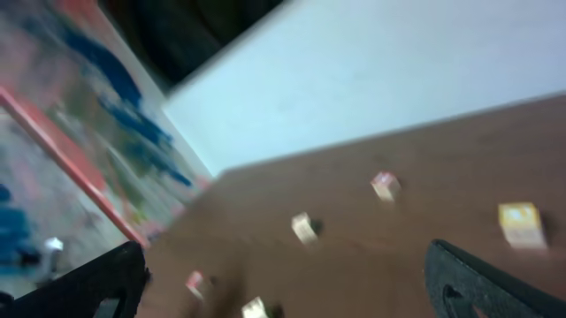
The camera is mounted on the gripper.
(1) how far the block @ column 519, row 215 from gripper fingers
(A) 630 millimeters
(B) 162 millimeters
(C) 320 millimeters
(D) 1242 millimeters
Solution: C
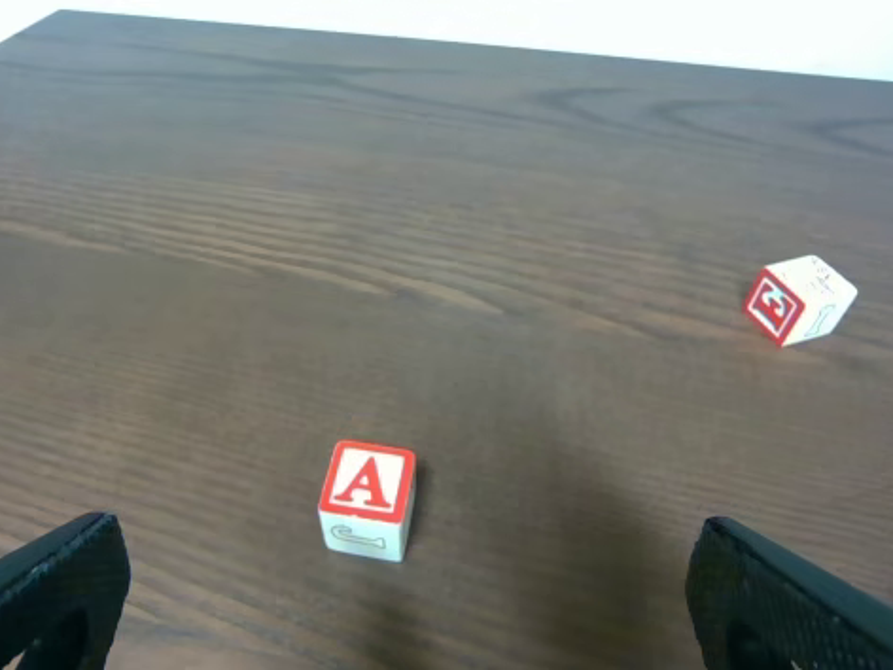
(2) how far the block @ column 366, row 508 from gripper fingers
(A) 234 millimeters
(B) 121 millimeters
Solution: B
